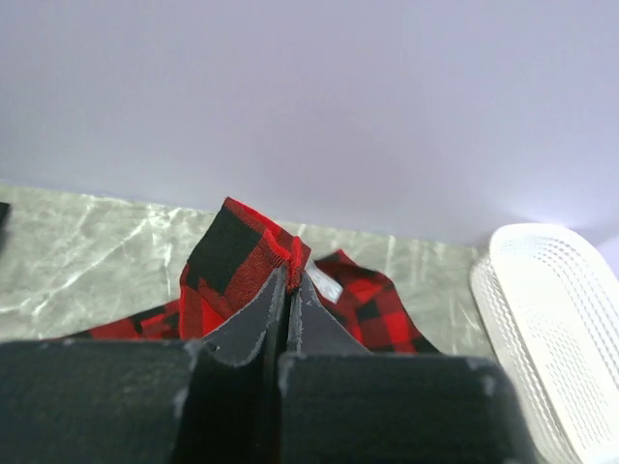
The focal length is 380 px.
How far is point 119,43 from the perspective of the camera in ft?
1.037

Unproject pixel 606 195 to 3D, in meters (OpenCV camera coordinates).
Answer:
(0.436, -0.057, 0.546)

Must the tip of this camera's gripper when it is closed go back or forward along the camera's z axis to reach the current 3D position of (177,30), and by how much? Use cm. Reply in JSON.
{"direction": "forward", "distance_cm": 15.9}

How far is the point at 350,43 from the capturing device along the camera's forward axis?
0.324m

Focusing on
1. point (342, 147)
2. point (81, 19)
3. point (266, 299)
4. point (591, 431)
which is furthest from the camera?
point (591, 431)

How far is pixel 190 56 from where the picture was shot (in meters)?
0.330

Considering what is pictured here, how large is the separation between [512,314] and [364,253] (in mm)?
215

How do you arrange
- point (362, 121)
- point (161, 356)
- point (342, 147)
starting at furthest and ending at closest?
point (342, 147)
point (362, 121)
point (161, 356)

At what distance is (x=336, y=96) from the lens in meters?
0.373

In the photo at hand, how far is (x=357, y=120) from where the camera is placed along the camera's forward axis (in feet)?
1.320

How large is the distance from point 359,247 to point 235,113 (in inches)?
11.07

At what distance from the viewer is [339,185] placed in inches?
19.63

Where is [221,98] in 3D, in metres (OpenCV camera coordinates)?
(-0.084, -0.134, 0.369)

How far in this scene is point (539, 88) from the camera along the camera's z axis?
37.3 cm

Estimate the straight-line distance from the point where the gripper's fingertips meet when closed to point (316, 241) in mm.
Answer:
407

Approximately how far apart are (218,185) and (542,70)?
37.3 centimetres

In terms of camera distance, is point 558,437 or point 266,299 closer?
point 266,299

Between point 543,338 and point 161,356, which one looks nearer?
point 161,356

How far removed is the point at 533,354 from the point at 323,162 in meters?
0.356

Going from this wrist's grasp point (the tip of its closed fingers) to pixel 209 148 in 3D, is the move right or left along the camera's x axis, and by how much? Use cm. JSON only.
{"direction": "left", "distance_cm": 10.6}

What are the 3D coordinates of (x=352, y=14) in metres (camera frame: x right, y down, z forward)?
(0.036, -0.177, 0.302)

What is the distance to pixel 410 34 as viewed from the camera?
318mm

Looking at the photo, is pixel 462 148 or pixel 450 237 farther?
pixel 450 237

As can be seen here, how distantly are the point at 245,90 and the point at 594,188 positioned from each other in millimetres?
498

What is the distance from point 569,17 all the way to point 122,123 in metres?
0.423

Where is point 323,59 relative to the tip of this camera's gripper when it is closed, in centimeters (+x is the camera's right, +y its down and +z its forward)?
(2.0, -17.4, 18.8)

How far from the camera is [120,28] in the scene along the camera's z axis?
12.02 inches
